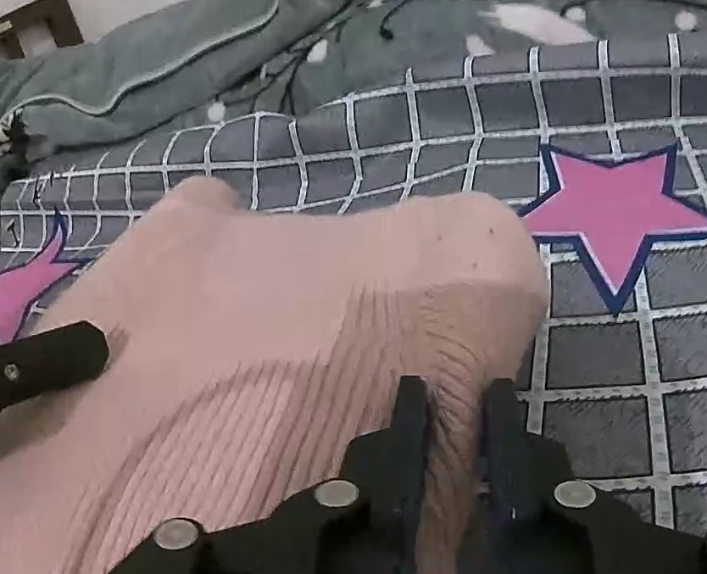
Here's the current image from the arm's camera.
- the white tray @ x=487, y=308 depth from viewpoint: not found
- sensor-to-point at x=503, y=311 distance: 14.9 centimeters
- the pink star @ x=621, y=214 camera range: 22.9 centimeters
